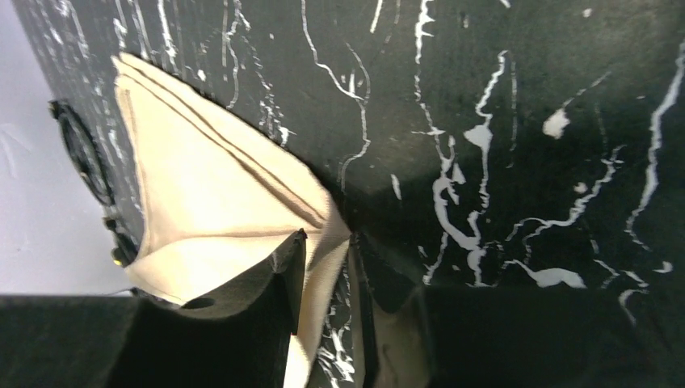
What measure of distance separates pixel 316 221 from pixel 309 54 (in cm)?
7.8

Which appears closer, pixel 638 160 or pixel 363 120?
pixel 638 160

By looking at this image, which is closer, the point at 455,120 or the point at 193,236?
the point at 455,120

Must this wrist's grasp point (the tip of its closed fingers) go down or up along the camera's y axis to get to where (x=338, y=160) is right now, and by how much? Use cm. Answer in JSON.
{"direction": "up", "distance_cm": 3.4}

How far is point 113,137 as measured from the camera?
1.282 feet

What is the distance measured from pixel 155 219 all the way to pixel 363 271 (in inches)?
13.02

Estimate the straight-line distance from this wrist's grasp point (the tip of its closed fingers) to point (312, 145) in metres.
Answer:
0.044

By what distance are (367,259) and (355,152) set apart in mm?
52

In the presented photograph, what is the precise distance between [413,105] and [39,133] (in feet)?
2.183

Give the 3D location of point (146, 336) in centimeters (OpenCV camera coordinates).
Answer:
(-2.1, 1.5, 3.7)

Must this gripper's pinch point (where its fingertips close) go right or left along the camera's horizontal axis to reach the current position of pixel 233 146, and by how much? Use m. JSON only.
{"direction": "left", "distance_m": 0.056}

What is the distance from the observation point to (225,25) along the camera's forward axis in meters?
0.171

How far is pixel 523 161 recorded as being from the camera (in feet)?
0.329

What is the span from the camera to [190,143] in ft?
0.791

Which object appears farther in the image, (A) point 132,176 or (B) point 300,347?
(A) point 132,176

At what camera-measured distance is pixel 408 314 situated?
4.2 centimetres

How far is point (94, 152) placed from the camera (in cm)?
47.9

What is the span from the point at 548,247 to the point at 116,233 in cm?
65.0

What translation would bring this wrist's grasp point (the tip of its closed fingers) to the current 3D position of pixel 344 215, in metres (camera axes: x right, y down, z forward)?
(0.008, -0.009, 0.015)

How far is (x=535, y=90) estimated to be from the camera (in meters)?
0.091

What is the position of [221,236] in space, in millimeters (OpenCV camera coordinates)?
(-92, 29, 265)

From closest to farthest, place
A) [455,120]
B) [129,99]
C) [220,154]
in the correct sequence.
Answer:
[455,120]
[220,154]
[129,99]

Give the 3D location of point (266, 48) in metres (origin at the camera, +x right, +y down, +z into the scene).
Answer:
(-0.035, -0.067, 0.158)

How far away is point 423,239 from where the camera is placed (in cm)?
13.7

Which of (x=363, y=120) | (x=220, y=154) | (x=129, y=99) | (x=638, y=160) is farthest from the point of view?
(x=129, y=99)

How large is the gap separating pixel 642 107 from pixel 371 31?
0.259 ft

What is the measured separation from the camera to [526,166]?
100 millimetres
